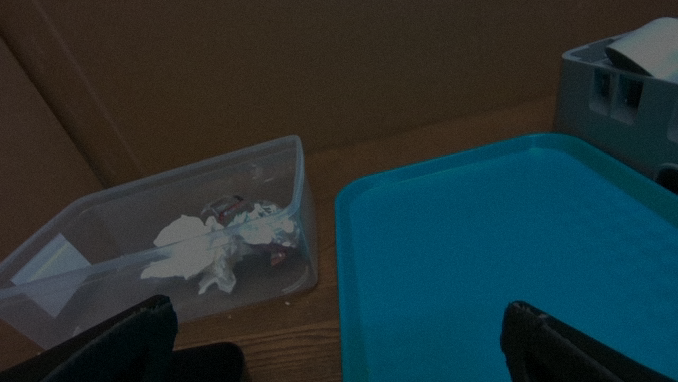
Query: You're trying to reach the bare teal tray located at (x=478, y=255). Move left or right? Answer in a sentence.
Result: I'd say right.
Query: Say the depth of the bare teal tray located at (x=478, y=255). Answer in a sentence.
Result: Its depth is about 31.6 centimeters.
